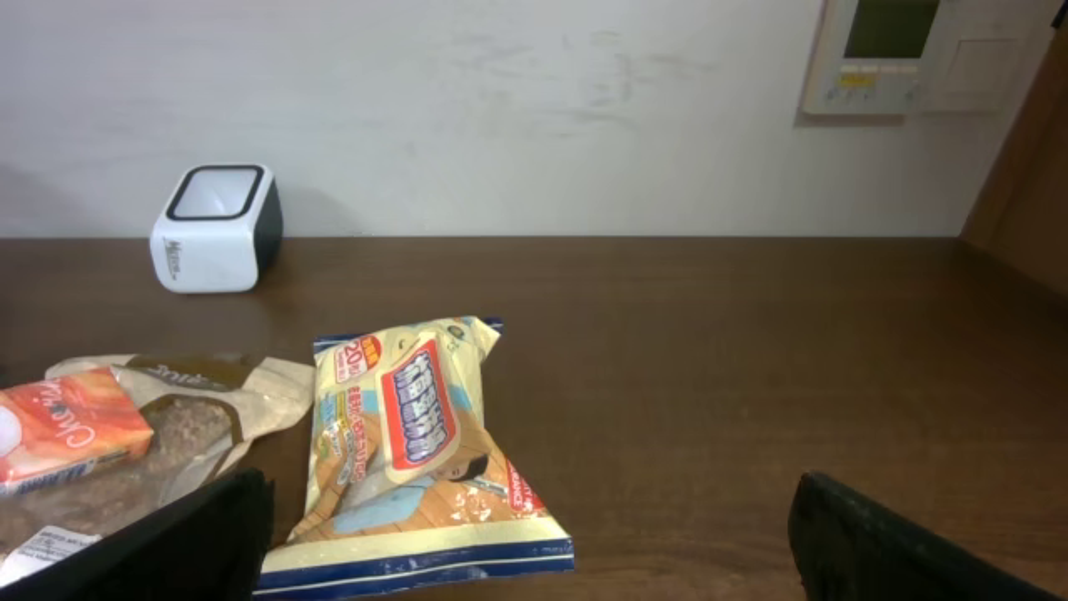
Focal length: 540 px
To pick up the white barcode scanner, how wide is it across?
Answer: roughly 11.8 centimetres
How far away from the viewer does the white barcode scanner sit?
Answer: roughly 47.7 centimetres
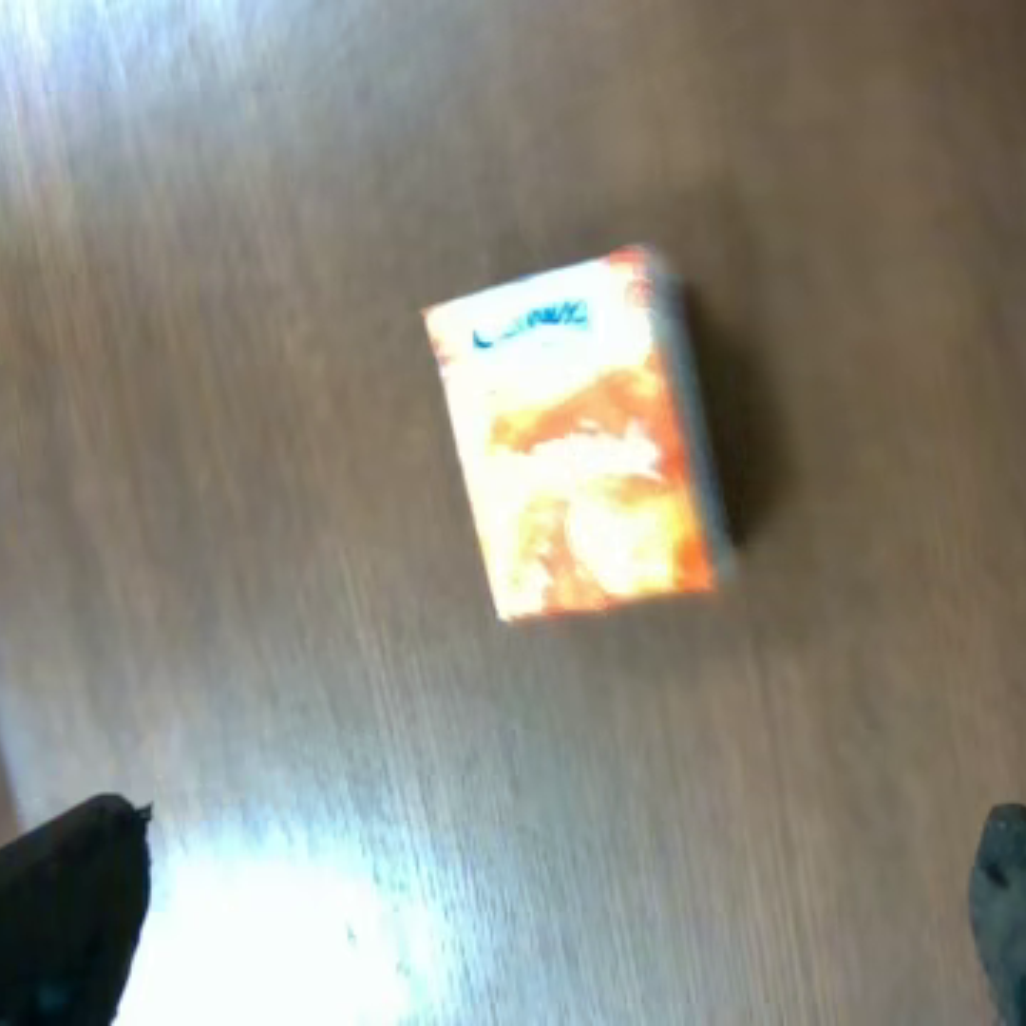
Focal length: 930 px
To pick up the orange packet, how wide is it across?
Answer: roughly 5.3 centimetres
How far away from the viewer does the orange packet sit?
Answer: roughly 19.6 centimetres
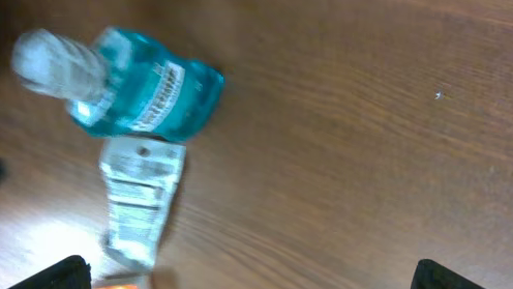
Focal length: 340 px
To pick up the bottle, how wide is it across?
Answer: roughly 7.0 centimetres
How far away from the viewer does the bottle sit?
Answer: roughly 21.8 centimetres
